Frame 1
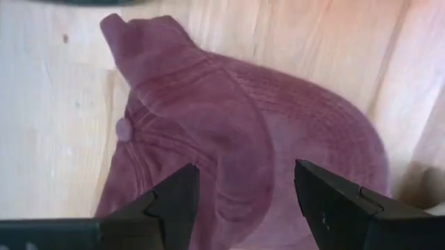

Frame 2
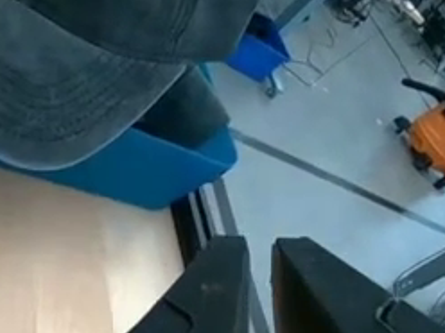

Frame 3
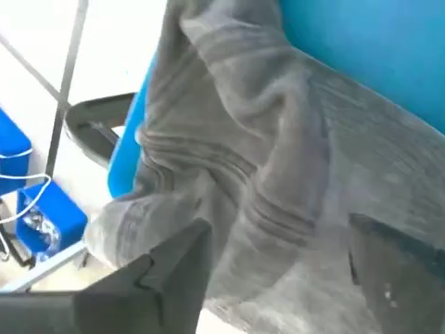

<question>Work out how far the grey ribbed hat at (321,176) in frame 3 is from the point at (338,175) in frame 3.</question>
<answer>0.8 cm.</answer>
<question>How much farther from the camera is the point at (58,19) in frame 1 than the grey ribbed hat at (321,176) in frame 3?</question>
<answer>2.8 cm.</answer>
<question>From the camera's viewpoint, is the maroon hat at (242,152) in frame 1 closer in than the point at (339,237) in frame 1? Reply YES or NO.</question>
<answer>NO.</answer>
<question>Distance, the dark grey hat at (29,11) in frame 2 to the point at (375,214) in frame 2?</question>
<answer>280.1 cm.</answer>
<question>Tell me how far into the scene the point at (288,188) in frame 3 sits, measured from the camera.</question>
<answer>12.2 cm.</answer>
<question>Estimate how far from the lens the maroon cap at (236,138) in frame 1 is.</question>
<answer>16.6 cm.</answer>
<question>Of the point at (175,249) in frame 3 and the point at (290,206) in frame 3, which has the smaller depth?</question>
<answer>The point at (175,249) in frame 3.</answer>
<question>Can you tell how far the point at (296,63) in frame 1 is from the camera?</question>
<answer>15.6 cm.</answer>
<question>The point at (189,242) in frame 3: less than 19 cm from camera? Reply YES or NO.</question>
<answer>YES.</answer>
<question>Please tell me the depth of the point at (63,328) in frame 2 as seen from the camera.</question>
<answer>29.8 cm.</answer>
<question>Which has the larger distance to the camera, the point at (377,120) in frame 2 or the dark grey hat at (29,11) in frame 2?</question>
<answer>The point at (377,120) in frame 2.</answer>
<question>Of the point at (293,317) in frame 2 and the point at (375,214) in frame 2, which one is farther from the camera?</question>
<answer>The point at (375,214) in frame 2.</answer>
